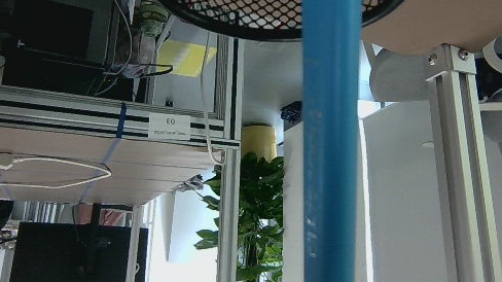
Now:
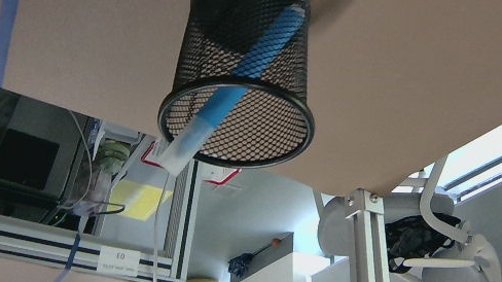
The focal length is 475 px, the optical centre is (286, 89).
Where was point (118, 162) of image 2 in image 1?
[158, 23]
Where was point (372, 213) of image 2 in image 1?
[462, 73]
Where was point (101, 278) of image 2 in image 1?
[155, 143]
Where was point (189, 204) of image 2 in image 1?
[234, 68]
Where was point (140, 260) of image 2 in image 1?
[191, 124]
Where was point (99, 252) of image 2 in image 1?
[148, 119]
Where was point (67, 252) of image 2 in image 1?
[116, 122]
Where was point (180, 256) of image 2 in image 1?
[231, 118]
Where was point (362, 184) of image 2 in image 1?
[449, 39]
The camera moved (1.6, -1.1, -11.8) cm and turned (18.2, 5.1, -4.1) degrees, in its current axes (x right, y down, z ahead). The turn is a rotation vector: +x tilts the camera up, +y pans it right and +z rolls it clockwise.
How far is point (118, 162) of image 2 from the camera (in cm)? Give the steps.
Match in image 1: (158, 23)
Lens distortion: small
Corrected for the turn = (158, 23) rotated by (-18.2, -5.1, 4.1) degrees = (110, 165)
Disparity in x = 110 - 118 = -8 px, too small to triangulate
Depth ~ 181.1 cm
